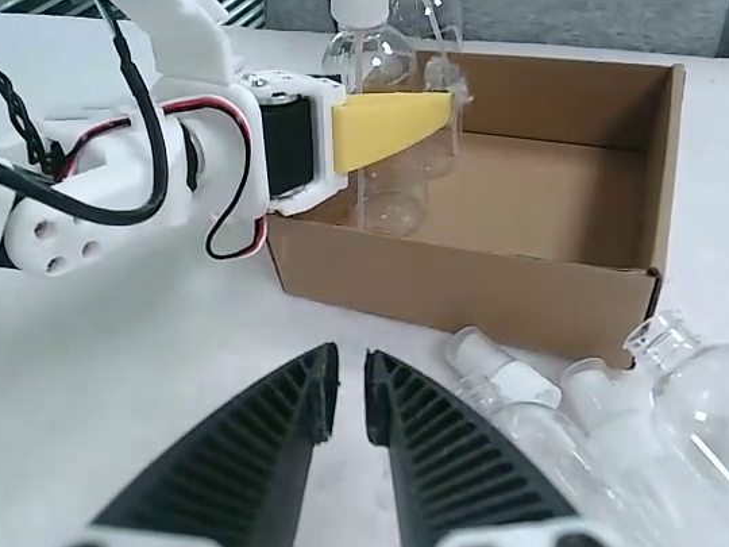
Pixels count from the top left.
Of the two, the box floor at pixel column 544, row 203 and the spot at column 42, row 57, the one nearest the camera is the box floor at pixel column 544, row 203.
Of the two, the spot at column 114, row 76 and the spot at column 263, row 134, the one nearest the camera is the spot at column 263, row 134.
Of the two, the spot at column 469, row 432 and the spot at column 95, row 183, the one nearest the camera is the spot at column 469, row 432.
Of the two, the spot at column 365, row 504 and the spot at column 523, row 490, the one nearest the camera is the spot at column 523, row 490.
